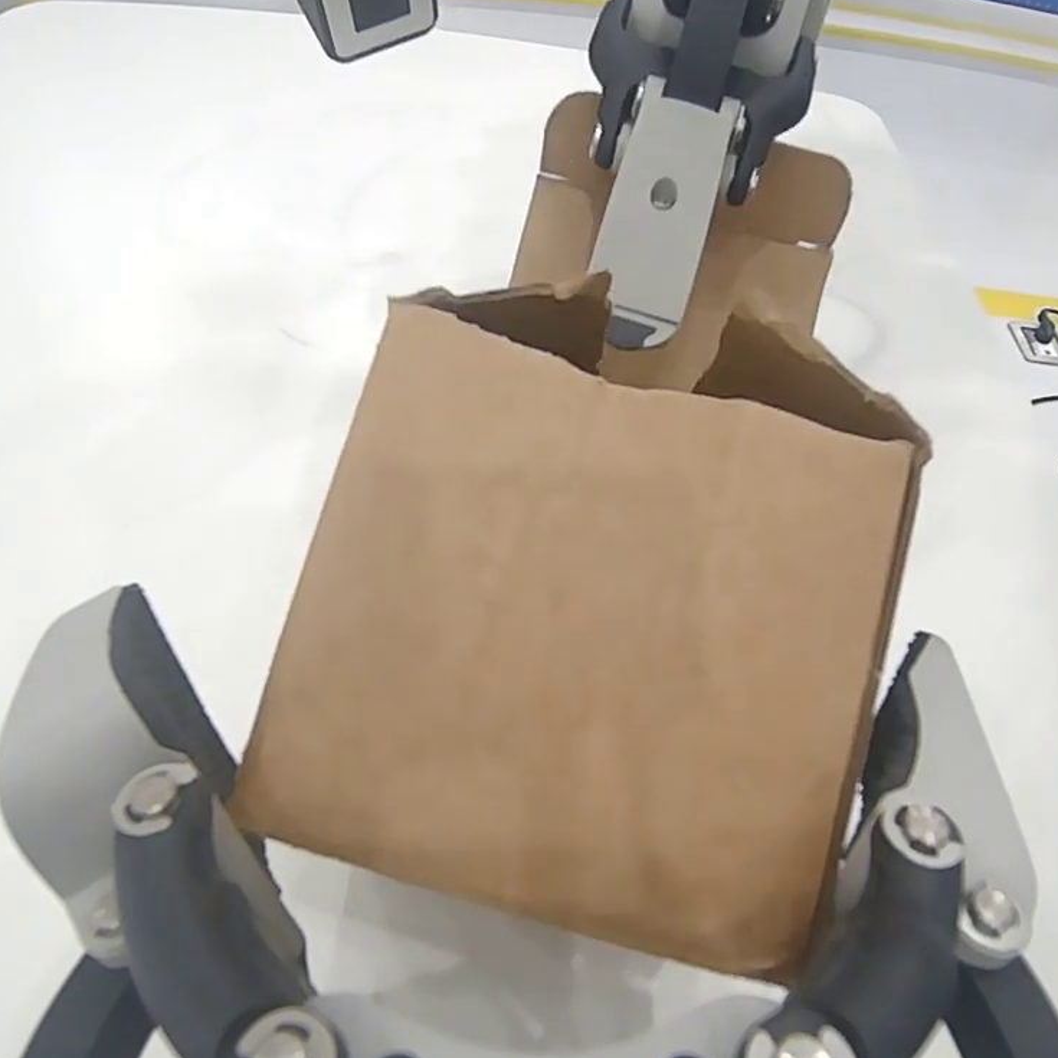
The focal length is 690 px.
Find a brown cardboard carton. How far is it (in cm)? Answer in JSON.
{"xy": [576, 664], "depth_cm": 9.8}
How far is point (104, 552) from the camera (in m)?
0.198
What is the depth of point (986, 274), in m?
1.448
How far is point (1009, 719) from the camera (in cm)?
19.7
